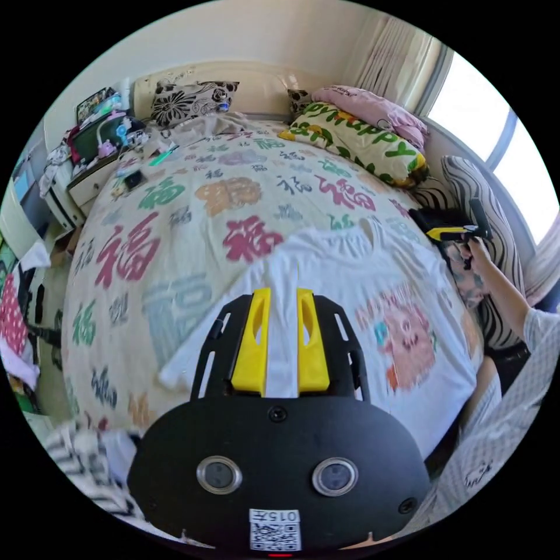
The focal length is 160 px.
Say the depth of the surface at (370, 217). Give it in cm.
about 42.9 centimetres
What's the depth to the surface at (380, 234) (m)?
about 0.391 metres
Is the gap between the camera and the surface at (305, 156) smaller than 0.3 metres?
no
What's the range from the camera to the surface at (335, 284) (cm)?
about 30.2 centimetres
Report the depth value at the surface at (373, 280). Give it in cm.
about 32.2 centimetres
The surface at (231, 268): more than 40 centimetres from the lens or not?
no
